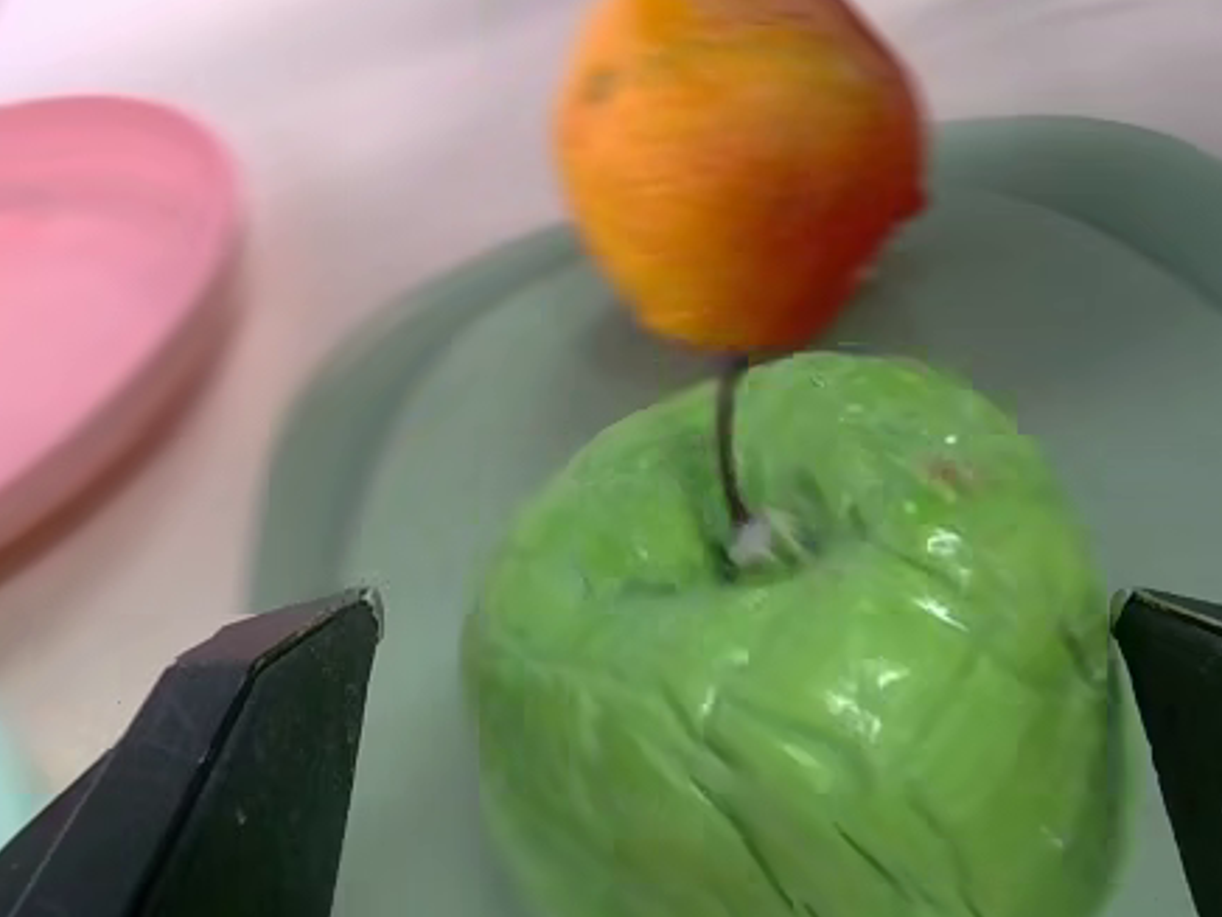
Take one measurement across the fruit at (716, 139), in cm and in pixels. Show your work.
Actual size ≈ 6.3 cm
Endpoints: (581, 34), (870, 260)
Size in the image = √((870 − 581)² + (260 − 34)²) = 367 px
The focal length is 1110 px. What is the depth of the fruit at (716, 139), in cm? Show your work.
Depth = focal length × actual size / size in the image = 1110 × 6.3 / 367 = 19.1 cm
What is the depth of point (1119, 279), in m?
0.20
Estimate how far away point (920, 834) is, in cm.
8.7
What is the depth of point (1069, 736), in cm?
9.3
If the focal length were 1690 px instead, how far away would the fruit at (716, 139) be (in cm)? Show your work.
Depth = focal length × actual size / size in the image = 1690 × 6.3 / 367 = 29.0 cm
